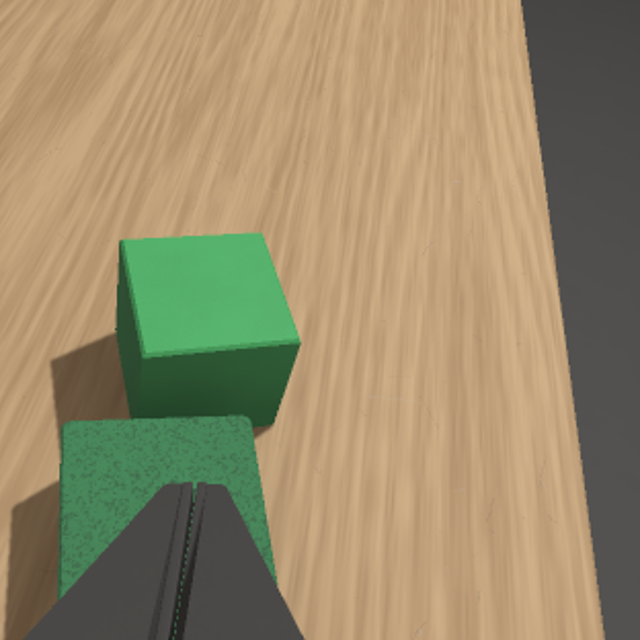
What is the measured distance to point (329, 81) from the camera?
1.625ft

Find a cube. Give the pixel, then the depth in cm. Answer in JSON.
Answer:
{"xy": [204, 327], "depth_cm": 26.7}

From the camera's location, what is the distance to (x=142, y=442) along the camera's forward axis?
25.4 cm

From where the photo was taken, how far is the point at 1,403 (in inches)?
11.48

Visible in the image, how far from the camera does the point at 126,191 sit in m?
0.39

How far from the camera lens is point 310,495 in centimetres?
29.8

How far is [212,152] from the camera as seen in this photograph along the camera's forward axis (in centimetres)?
42.1
